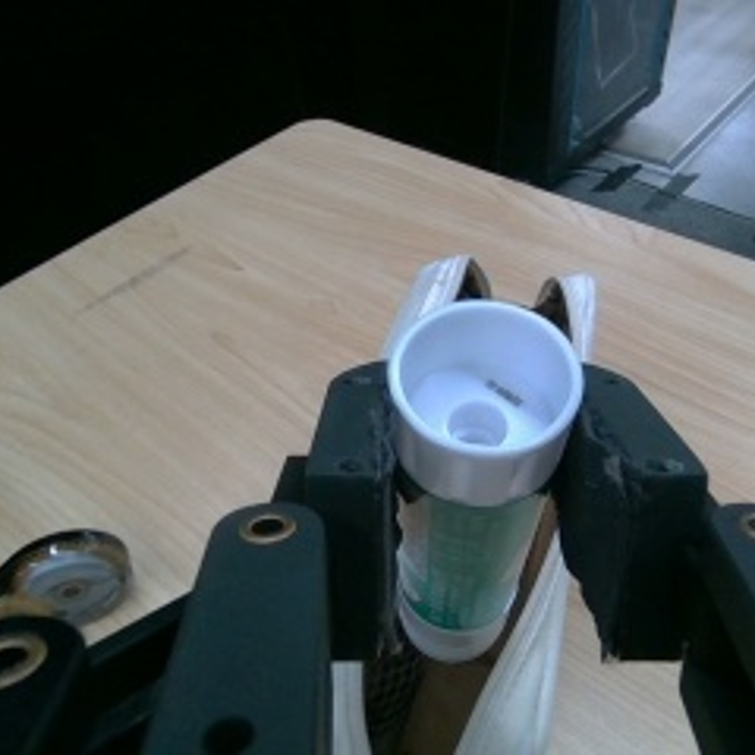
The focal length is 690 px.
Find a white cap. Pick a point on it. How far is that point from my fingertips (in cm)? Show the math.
Where the fingertips would meet: at (473, 417), depth ≈ 11.2 cm
White cap: at (482, 360), depth ≈ 10.3 cm
Forward = object depth - fingertip depth = 10.3 - 11.2 = -0.9 cm
Right of the fingertips ≈ 0.1 cm
Down from the fingertips ≈ -0.9 cm
Distance = sqrt(forward^2 + right^2 + down^2) = sqrt((-0.9)^2 + 0.1^2 + (-0.9)^2) = 1.3 cm
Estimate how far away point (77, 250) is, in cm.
49.0
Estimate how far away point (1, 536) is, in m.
0.323
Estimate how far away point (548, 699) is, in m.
0.165
